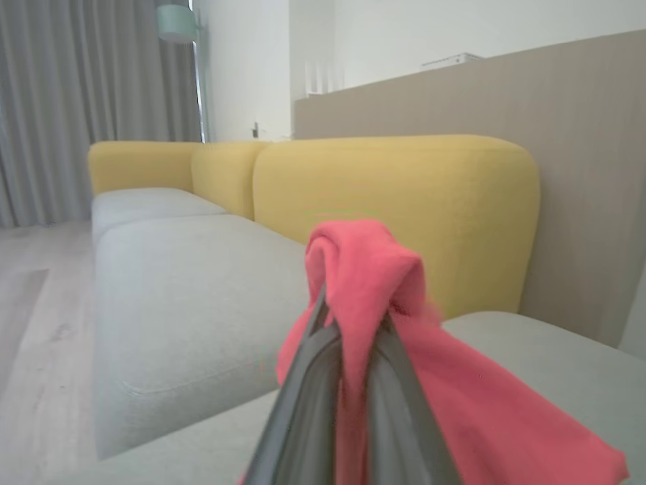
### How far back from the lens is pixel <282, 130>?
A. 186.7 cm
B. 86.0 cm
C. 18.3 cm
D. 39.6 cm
A

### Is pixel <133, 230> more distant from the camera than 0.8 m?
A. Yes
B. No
A

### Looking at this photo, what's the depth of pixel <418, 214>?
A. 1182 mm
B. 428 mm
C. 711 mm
C

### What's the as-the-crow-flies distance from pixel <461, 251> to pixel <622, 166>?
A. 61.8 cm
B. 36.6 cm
B

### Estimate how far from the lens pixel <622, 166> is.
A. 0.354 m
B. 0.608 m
B

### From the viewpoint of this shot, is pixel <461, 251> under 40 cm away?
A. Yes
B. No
B

